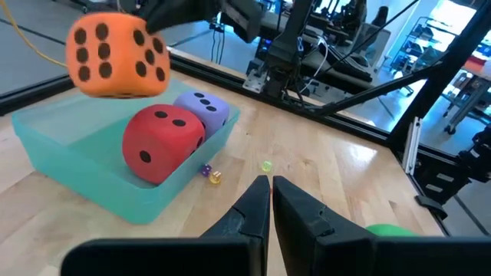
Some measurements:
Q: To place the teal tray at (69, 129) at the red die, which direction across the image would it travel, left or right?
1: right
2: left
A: 1
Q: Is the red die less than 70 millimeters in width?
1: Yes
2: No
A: 2
